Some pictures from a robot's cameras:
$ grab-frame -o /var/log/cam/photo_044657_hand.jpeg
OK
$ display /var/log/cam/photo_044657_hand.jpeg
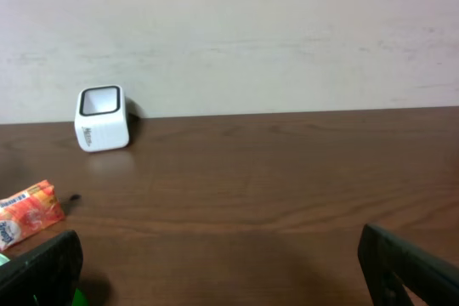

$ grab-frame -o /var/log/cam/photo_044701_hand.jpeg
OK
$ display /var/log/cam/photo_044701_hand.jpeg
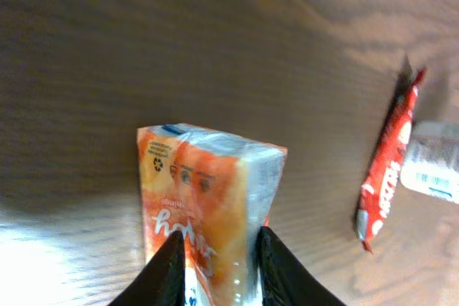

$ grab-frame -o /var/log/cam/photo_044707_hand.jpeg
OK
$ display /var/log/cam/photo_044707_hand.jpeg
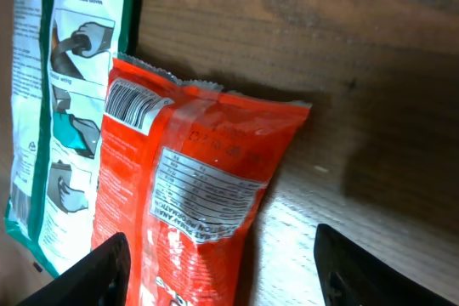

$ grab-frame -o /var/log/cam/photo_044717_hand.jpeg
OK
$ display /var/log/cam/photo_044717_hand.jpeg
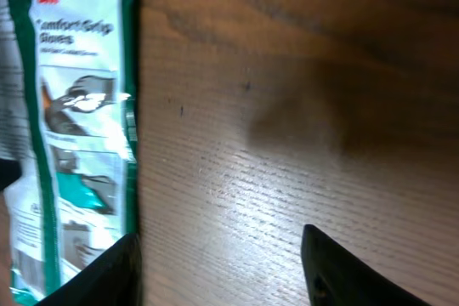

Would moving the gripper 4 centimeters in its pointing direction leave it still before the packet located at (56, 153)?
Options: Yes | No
Yes
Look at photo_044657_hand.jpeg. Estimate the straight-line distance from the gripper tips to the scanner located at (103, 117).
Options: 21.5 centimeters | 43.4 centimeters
43.4 centimeters
